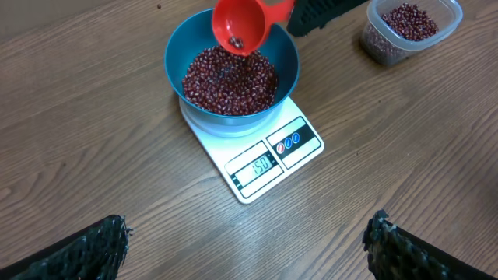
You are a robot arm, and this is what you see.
Q1. What is the projected distance from the fingertips to the white scale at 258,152 along the approach direction?
[A] 6.0 inches [B] 9.5 inches [C] 15.0 inches [D] 23.7 inches
A1. B

Q2. how much further does the gripper need to advance to be level with the blue bowl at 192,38
[A] 11.8 inches [B] 20.3 inches
A2. A

Q3. How far is the red scoop from the end effector fingertips?
[A] 4.5 inches [B] 2.2 inches [C] 9.5 inches
A3. C

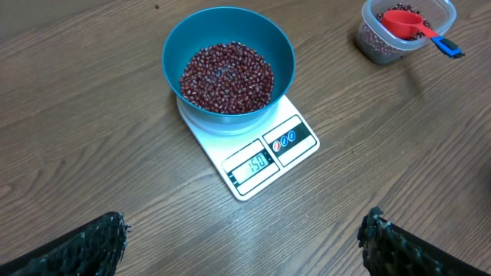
Q4. What is the projected distance from the fingertips to the bowl at 224,25 along the approach direction?
[A] 12.7 inches [B] 8.0 inches [C] 32.2 inches [D] 20.2 inches
A4. A

Q5. how much further does the gripper need to advance to be level with the white scale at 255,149
[A] 55.7 inches [B] 9.6 inches [C] 17.2 inches [D] 30.9 inches
A5. B

